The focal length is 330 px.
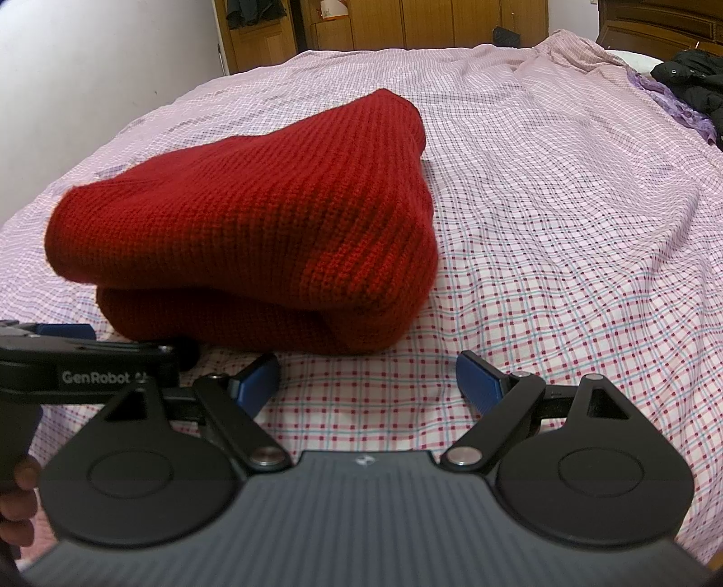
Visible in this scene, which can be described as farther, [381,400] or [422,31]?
[422,31]

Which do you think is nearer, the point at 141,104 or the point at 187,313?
the point at 187,313

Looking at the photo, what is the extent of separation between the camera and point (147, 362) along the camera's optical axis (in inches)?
4.48

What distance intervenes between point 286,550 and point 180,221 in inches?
4.11

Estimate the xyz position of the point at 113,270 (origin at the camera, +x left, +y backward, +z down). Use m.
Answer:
(0.101, -0.108, -0.005)

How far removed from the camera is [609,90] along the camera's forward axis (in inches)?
18.59

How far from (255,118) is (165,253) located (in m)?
0.484

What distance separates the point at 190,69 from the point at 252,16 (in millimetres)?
718

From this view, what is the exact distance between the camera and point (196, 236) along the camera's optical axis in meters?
0.103

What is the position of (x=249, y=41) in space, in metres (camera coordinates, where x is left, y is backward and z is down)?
(1.121, -2.523, -2.334)

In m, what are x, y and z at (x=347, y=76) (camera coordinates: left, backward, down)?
(0.042, -0.704, -0.492)

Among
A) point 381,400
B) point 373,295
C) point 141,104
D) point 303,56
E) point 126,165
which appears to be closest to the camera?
point 373,295

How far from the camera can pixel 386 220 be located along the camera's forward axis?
0.355 feet

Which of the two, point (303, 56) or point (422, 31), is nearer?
point (303, 56)

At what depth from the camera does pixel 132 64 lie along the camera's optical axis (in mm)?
1610

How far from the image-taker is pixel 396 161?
13.5 cm

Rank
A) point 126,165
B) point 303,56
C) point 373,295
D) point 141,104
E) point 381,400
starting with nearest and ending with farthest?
point 373,295 < point 381,400 < point 126,165 < point 303,56 < point 141,104

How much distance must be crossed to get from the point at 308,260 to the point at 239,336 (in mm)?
58

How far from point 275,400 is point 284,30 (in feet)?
10.916

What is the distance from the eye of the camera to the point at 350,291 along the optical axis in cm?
10.7

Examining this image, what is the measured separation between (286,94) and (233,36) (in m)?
2.996

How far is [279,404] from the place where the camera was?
135mm

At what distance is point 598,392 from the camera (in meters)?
0.075
